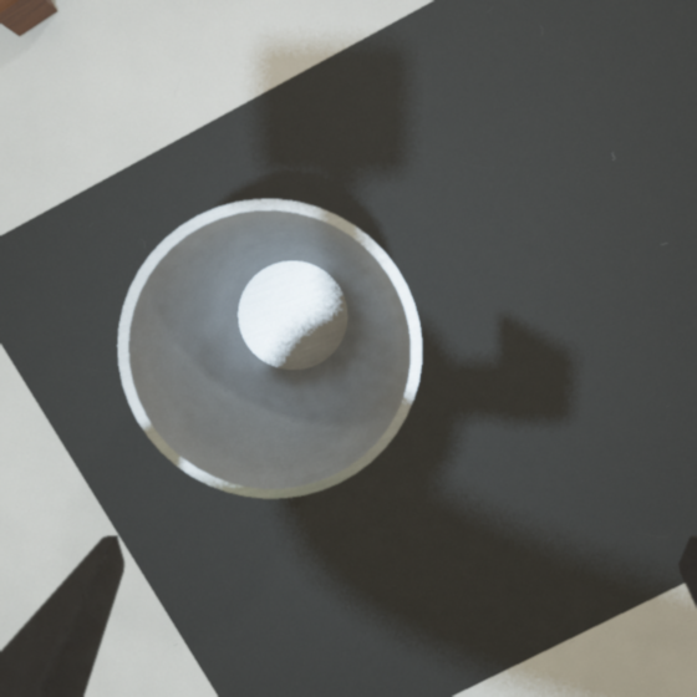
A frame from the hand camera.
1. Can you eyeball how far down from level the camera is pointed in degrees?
81°.
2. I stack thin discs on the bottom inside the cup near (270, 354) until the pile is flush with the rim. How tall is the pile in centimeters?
10.5 centimeters.
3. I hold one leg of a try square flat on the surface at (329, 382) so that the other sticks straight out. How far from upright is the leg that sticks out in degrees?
77°.
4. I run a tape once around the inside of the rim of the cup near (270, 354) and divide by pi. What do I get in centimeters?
7.7 centimeters.
